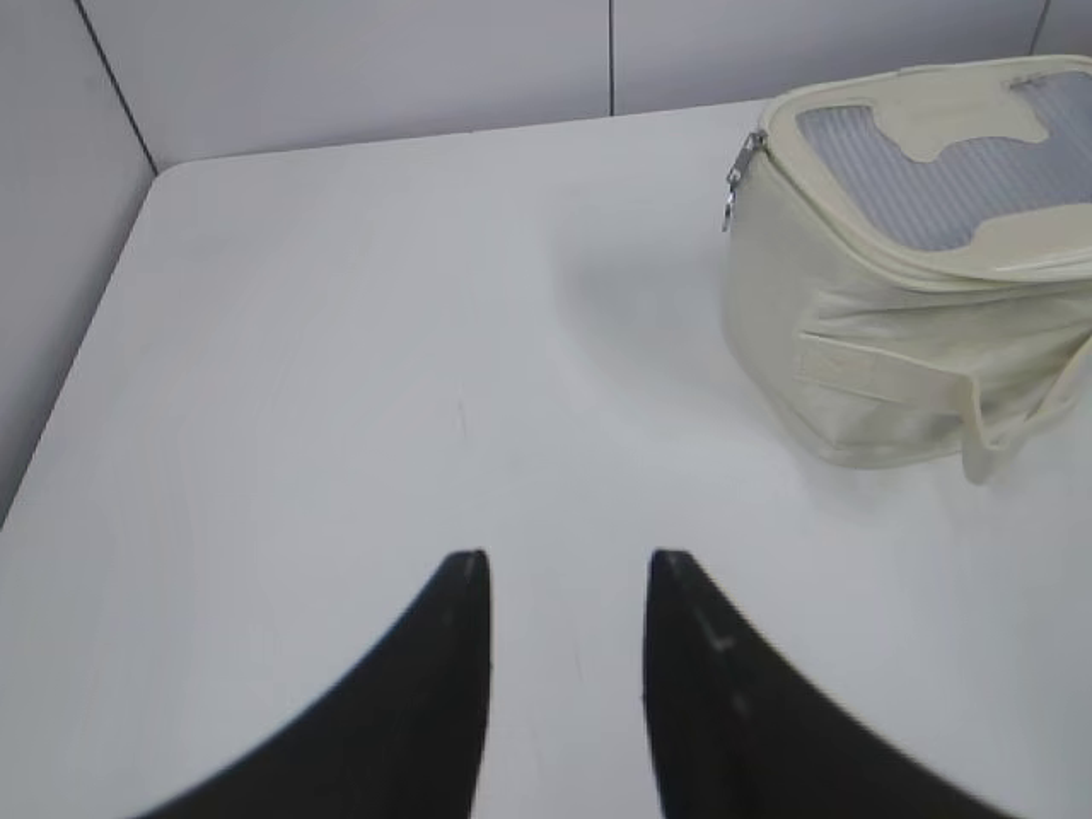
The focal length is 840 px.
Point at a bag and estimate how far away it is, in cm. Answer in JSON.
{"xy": [888, 365], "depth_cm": 38.6}
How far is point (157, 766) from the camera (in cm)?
35.4
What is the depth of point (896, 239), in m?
0.357
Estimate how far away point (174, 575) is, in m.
0.419
